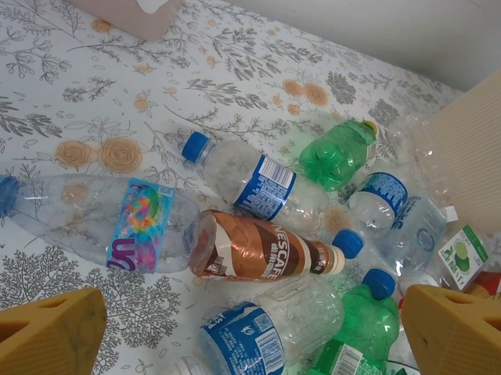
After a 30 cm push forward along its pointing axis, is the end effector still shy of the brown bottle? Answer yes or no.
No.
pointing line of jaws within 4 cm of the brown bottle
Answer yes or no.
No.
